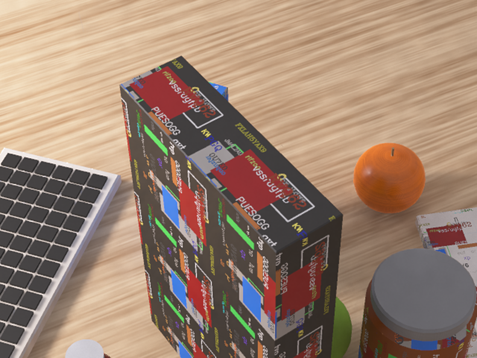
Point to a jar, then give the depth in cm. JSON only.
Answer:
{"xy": [419, 307], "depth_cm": 81.7}

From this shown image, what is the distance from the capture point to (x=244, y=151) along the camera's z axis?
0.706m

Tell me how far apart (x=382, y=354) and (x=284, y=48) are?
1.560ft

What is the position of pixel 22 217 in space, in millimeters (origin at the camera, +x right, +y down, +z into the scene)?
(-210, 37, 1035)

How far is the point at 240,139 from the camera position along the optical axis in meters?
0.713

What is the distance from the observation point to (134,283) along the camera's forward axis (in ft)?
3.280

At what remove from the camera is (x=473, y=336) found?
0.940 meters

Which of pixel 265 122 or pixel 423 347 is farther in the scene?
pixel 265 122

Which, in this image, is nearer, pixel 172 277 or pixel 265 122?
pixel 172 277

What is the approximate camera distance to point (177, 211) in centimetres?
77.0

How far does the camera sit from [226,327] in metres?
0.796

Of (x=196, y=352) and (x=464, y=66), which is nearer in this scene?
(x=196, y=352)

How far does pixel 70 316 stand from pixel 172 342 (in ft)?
0.336

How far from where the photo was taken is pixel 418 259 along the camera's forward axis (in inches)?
33.40

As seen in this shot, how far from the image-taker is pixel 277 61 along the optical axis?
1203 millimetres

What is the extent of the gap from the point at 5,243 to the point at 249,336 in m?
0.343

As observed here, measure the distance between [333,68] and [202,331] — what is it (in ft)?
1.449

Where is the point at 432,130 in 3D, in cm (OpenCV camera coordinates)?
(20.5, -5.1, 112.6)
